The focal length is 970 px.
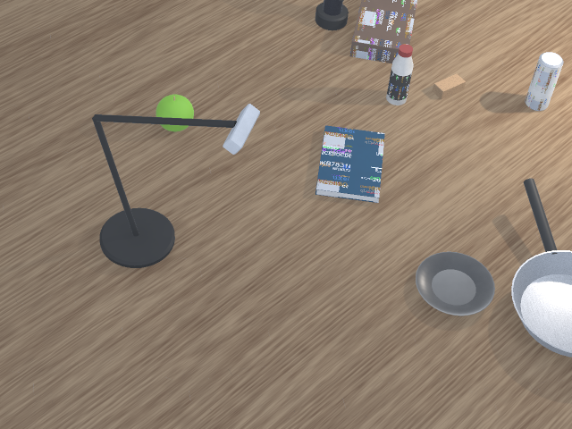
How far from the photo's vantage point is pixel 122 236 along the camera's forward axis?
6.142ft

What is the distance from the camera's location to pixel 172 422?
5.377 ft

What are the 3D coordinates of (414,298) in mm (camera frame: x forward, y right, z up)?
(1838, 243, -160)

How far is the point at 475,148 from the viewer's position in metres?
2.11

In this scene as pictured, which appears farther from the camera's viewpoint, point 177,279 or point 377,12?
point 377,12

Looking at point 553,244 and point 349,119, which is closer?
point 553,244

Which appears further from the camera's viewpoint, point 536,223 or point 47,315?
point 536,223

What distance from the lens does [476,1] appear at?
246.2cm

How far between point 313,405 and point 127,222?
1.719 ft

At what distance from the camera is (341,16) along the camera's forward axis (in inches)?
91.82

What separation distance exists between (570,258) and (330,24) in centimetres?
83.3

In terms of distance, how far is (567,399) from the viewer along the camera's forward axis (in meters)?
1.71

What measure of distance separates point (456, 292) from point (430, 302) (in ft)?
0.22

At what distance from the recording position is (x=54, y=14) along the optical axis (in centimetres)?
232.8

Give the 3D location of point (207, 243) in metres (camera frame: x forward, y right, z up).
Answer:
(1.896, -0.153, -0.057)

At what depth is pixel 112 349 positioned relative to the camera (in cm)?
172.6

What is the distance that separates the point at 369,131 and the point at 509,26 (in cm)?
55.7
